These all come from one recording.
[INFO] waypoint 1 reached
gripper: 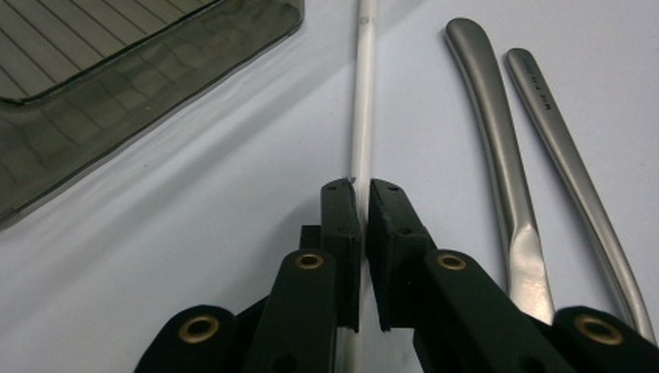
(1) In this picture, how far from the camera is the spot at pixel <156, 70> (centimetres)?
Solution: 11.5 cm.
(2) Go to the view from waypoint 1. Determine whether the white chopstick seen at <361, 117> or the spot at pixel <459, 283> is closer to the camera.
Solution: The spot at pixel <459, 283>.
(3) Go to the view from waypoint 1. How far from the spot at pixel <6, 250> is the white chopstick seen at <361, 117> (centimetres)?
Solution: 12.9 cm.
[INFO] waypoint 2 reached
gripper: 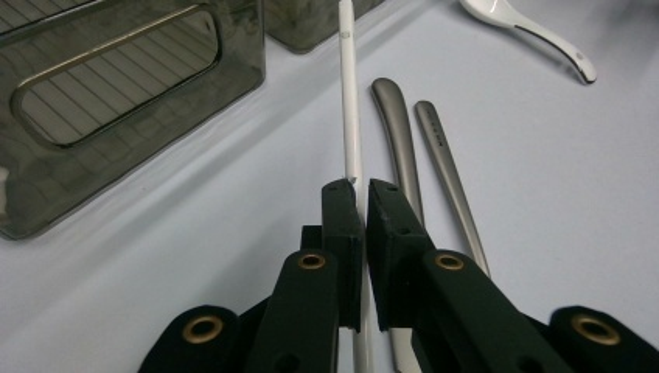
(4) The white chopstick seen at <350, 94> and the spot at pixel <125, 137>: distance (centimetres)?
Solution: 10.3 cm.
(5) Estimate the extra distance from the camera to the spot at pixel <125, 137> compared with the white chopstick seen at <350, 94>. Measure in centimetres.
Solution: 2.3 cm.
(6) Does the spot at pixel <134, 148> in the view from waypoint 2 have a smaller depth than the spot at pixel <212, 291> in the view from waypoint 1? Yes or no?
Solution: No.
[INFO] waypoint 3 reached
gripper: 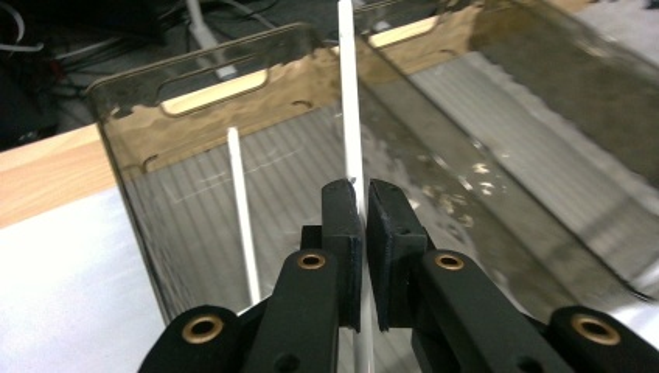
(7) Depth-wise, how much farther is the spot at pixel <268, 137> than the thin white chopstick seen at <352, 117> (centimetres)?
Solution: 16.2 cm.
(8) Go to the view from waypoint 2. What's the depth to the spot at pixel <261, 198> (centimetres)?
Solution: 16.9 cm.
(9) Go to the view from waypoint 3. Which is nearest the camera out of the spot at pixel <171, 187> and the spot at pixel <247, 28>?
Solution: The spot at pixel <171, 187>.
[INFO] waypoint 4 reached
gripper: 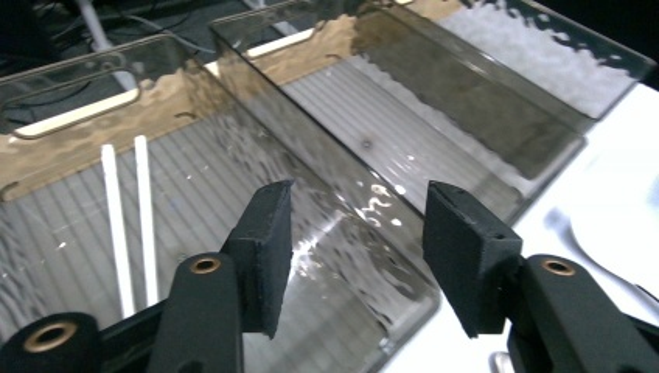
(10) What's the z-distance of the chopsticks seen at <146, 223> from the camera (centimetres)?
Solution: 23.8 cm.
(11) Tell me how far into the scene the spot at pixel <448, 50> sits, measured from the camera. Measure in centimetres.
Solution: 29.8 cm.
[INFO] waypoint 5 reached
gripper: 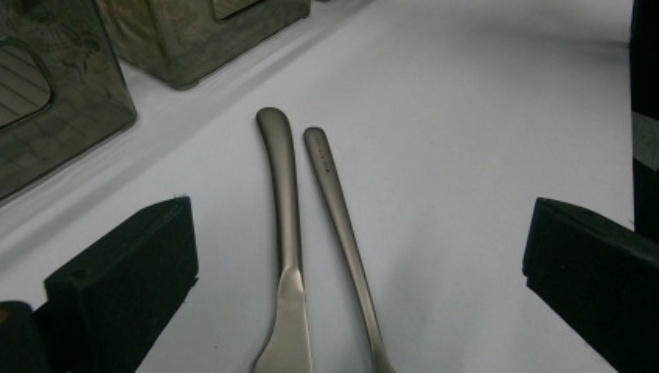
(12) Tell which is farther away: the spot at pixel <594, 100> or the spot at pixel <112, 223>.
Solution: The spot at pixel <594, 100>.
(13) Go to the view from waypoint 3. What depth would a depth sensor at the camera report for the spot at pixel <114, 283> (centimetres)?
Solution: 21.4 cm.
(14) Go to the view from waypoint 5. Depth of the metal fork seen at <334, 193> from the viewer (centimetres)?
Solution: 17.2 cm.
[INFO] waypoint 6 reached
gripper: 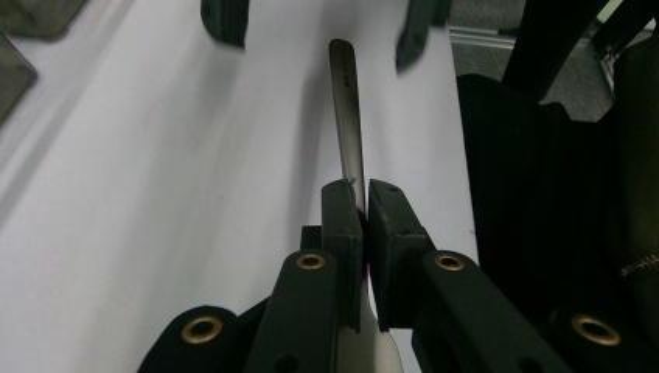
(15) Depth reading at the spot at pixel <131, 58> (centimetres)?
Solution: 22.2 cm.
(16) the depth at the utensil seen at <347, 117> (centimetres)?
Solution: 13.3 cm.
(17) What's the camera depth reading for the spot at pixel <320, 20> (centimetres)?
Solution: 24.4 cm.
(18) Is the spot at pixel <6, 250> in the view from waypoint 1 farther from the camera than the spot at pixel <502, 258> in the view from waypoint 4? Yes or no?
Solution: Yes.
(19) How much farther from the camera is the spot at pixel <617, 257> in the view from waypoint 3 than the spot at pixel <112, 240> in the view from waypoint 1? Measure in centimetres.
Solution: 13.2 cm.
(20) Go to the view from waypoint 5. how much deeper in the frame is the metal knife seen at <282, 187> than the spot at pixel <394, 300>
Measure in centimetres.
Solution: 2.5 cm.
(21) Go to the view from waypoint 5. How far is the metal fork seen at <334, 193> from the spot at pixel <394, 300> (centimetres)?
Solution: 5.9 cm.
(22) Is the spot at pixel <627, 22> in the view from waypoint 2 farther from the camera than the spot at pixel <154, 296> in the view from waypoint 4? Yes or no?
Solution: Yes.
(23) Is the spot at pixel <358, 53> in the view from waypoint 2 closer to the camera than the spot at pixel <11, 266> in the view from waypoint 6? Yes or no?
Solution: No.
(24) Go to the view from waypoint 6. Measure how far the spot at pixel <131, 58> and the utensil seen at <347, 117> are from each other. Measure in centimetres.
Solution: 17.4 cm.
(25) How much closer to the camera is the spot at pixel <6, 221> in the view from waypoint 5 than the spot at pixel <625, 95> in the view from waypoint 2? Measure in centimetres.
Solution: 9.6 cm.
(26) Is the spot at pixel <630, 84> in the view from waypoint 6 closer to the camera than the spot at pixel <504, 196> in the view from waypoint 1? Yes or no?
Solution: No.
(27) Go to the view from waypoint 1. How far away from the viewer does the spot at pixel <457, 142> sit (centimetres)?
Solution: 13.3 cm.
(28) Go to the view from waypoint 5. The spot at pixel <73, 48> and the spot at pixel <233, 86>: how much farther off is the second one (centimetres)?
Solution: 7.7 cm.
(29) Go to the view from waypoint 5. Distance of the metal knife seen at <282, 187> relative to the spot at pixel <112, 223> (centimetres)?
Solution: 7.8 cm.
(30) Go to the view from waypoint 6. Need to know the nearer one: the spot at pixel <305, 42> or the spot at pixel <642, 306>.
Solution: The spot at pixel <642, 306>.
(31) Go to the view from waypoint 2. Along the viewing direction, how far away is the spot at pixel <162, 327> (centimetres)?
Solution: 13.4 cm.
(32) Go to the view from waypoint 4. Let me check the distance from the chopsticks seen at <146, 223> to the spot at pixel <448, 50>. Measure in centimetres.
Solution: 28.4 cm.
